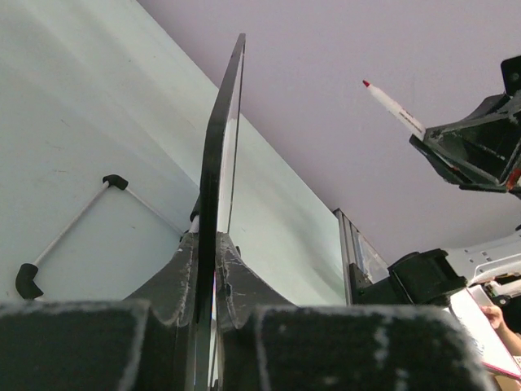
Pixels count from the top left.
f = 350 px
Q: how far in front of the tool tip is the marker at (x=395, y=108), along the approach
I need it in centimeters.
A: Approx. 18.1 cm.
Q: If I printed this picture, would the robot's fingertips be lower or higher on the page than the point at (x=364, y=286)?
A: In the picture, the robot's fingertips appear higher than the point at (x=364, y=286).
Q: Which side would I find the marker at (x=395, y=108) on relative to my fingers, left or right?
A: Hmm, right.
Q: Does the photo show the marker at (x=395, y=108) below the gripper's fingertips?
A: No.
